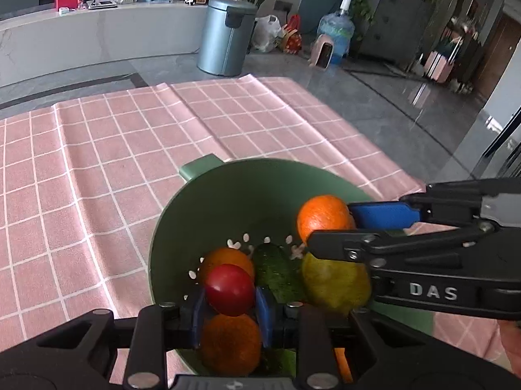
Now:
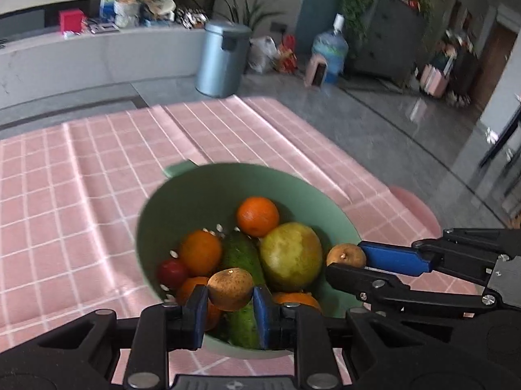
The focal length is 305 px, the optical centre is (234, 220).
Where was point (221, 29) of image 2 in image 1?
[225, 5]
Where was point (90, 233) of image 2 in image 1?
[84, 245]
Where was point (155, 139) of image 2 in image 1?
[160, 124]
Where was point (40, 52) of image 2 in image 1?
[33, 29]
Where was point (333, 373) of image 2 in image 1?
on the gripper
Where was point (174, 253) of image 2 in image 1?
[193, 275]
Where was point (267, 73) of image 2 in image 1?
[270, 52]
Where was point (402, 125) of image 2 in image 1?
[406, 110]
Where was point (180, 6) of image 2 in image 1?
out of view
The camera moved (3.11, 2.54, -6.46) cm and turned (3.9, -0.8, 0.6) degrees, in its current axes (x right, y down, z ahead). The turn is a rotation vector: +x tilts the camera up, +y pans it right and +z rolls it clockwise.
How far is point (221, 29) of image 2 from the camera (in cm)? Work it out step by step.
In image 1: (225, 5)
Lens distortion: too large to triangulate
Depth ≈ 127.7 cm
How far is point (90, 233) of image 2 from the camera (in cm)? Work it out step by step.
In image 1: (84, 245)
Lens distortion: too large to triangulate
Depth ≈ 30.4 cm
